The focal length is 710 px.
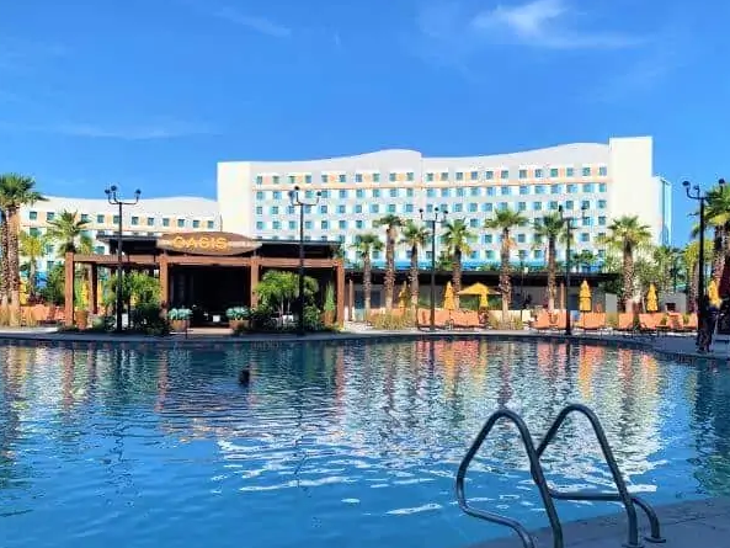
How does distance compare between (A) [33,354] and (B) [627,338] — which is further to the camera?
(B) [627,338]

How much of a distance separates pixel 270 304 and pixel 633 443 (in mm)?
25987

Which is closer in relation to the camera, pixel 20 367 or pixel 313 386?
pixel 313 386

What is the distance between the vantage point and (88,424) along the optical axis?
11.9 metres

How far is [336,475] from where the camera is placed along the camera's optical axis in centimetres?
886

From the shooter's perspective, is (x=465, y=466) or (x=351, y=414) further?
(x=351, y=414)

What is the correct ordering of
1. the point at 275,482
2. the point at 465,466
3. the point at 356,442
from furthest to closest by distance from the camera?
1. the point at 356,442
2. the point at 275,482
3. the point at 465,466

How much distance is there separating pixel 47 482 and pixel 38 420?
13.5 ft

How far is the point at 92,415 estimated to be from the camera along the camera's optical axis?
12779 mm

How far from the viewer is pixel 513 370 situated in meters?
21.5

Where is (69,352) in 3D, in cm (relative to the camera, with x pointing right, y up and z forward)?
(-1061, -283, 2551)

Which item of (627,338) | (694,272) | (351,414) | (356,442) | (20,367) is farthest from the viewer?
(694,272)

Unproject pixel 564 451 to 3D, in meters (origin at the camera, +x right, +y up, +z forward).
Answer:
(2.87, -2.55, 10.30)

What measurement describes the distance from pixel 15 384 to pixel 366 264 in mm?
43769

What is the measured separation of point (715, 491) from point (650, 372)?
13.4 metres

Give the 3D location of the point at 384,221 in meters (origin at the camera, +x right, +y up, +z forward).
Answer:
(1.60, 4.30, 58.09)

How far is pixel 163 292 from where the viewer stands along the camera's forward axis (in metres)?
34.4

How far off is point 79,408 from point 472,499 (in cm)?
864

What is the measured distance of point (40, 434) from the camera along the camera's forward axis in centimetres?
1110

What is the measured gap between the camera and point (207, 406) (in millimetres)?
13837

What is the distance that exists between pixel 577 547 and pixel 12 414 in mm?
10898

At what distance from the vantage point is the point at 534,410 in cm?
1386

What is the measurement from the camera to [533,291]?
2718 inches
